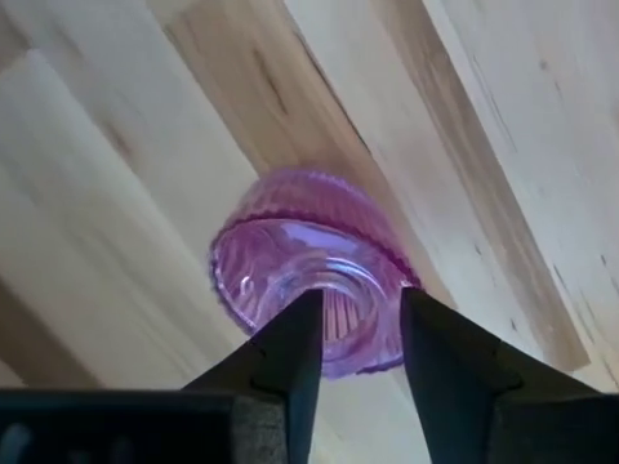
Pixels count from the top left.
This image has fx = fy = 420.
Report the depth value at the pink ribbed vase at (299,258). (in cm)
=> 12.3
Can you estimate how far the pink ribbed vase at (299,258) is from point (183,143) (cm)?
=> 8.0
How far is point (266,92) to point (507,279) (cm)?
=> 13.3
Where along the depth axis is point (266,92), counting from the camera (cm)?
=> 16.4
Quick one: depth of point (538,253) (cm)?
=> 18.1
